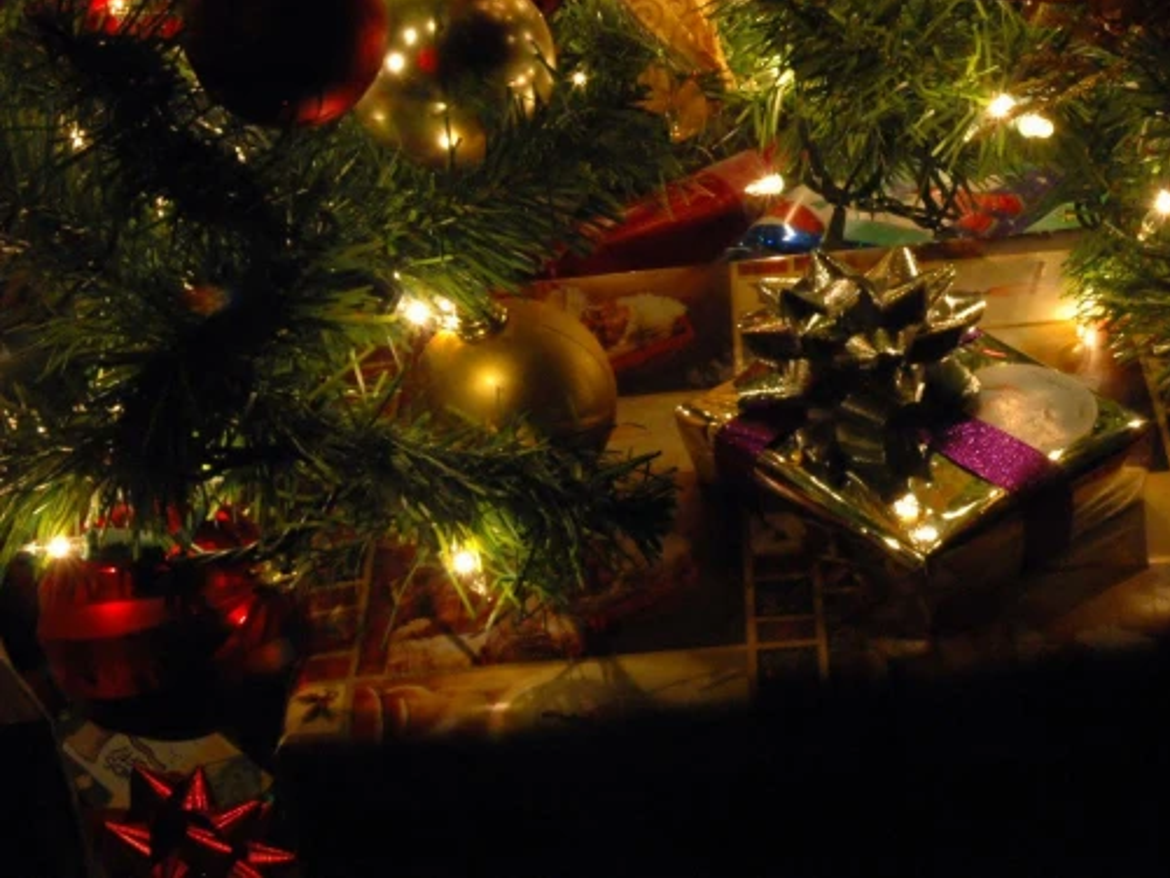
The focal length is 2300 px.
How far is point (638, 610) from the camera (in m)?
0.81
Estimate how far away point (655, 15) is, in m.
0.88
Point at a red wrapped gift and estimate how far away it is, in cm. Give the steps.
Location: (673, 223)
Endpoints: (554, 276), (769, 171)
Size in the image = √((769 - 554)² + (276 - 171)²) = 239 px
Actual size ≈ 11.0 cm
Depth = focal length · actual size / size in the image = 2300 · 11.0 / 239 = 105.9 cm
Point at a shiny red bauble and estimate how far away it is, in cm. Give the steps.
Location: (157, 636)
Endpoints: (38, 631), (288, 643)
Size in the image = √((288 - 38)² + (643 - 631)²) = 250 px
Actual size ≈ 8.5 cm
Depth = focal length · actual size / size in the image = 2300 · 8.5 / 250 = 78.2 cm
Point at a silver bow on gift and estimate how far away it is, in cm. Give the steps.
Location: (862, 363)
Endpoints: (746, 349), (977, 381)
Size in the image = √((977 - 746)² + (381 - 349)²) = 233 px
Actual size ≈ 8.3 cm
Depth = focal length · actual size / size in the image = 2300 · 8.3 / 233 = 81.9 cm
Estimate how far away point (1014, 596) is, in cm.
80.8
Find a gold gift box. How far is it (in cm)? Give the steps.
Location: (956, 491)
Endpoints: (704, 477), (1143, 468)
Size in the image = √((1143 - 704)² + (477 - 468)²) = 439 px
Actual size ≈ 15.5 cm
Depth = focal length · actual size / size in the image = 2300 · 15.5 / 439 = 81.2 cm
